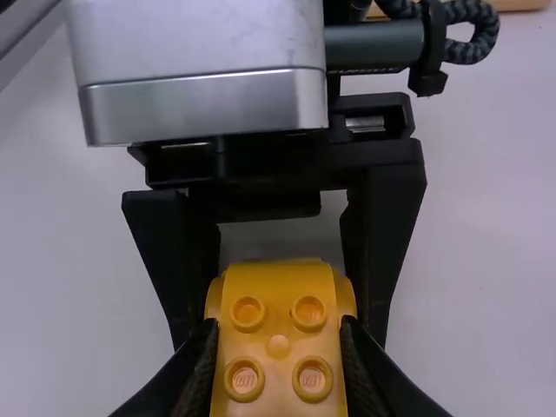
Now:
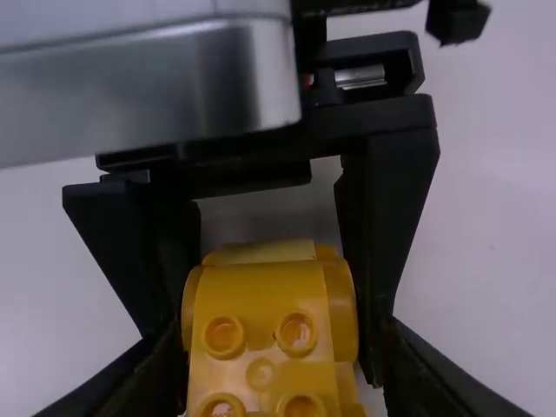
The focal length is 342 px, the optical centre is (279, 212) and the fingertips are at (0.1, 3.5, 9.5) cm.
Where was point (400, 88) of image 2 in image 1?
[395, 134]
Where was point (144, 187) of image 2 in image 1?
[186, 200]
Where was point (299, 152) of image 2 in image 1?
[313, 180]
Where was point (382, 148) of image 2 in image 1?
[380, 176]
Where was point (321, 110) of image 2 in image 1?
[334, 146]
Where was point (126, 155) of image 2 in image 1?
[172, 174]
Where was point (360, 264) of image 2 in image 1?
[360, 282]
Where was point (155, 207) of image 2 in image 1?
[190, 217]
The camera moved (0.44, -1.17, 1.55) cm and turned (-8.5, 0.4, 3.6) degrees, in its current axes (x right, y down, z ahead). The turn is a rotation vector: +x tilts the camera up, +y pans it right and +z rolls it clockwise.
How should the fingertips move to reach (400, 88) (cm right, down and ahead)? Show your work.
Same point in image 1: (395, 134)
Lens distortion: small
With the camera's turn undone = (395, 134) rotated by (8.5, -0.4, -3.6) degrees = (391, 71)
Disparity in y = 71 - 88 = -17 px
Pixels from centre = 71 - 212 = -141 px
Depth = (focal length * move down - pixels from centre * move ahead) / disparity = (342 * (-1.17) - (-141) * 1.55) / (-17) = (-400.14 - (-218.55)) / (-17) = -181.59 / (-17) = 10.7 cm
Right of the camera = (x - centre x) * depth / focal length = (400 - 279) * 10.7 / 342 = 3.8 cm
Down from the camera = (y - centre y) * depth / focal length = (88 - 212) * 10.7 / 342 = -3.9 cm
From the fingertips = (right, down, depth) - fingertips = (3.8, -3.9, 10.7) - (0.1, 3.5, 9.5) = (3.7, -7.4, 1.2) cm
Is that point where the fingertips would close? no
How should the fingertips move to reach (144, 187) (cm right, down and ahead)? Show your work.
Same point in image 1: (186, 200)
Lens distortion: small
With the camera's turn undone = (186, 200) rotated by (8.5, -0.4, -3.6) degrees = (180, 155)
Disparity in x = 180 - 144 = 36 px
Pixels from centre = 180 - 279 = -99 px
Depth = (focal length * move right - pixels from centre * move ahead) / disparity = (342 * 0.44 - (-99) * 1.55) / 36 = (150.48 - (-153.45)) / 36 = 303.93 / 36 = 8.4 cm
Right of the camera = (x - centre x) * depth / focal length = (144 - 279) * 8.4 / 342 = -3.3 cm
Down from the camera = (y - centre y) * depth / focal length = (187 - 212) * 8.4 / 342 = -0.6 cm
From the fingertips = (right, down, depth) - fingertips = (-3.3, -0.6, 8.4) - (0.1, 3.5, 9.5) = (-3.4, -4.1, -1.1) cm
Is that point where the fingertips would close? no
